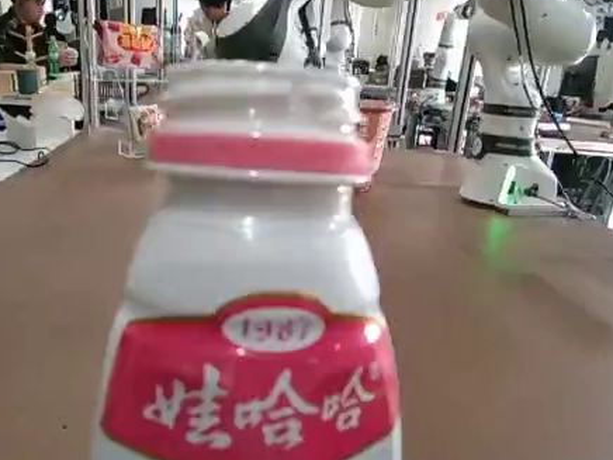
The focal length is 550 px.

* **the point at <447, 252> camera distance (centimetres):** 85
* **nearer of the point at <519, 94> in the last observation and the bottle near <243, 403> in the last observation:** bottle near <243, 403> in the last observation
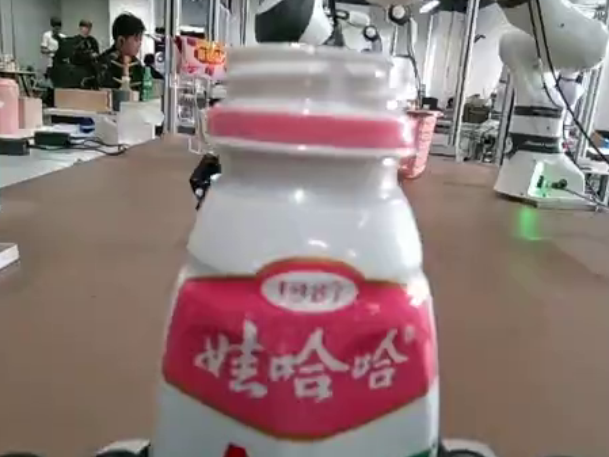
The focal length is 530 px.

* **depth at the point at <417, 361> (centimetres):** 9
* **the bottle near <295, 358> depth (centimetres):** 8
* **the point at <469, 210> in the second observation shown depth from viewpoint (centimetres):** 100
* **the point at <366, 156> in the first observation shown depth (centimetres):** 9
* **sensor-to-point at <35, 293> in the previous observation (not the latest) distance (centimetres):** 58
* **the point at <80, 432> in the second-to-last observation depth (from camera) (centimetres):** 38
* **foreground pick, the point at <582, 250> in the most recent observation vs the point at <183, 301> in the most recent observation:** point at <183, 301> in the most recent observation
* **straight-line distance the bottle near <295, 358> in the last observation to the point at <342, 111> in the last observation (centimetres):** 4
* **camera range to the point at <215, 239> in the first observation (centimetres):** 8
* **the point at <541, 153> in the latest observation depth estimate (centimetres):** 115
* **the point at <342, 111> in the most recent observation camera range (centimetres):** 8
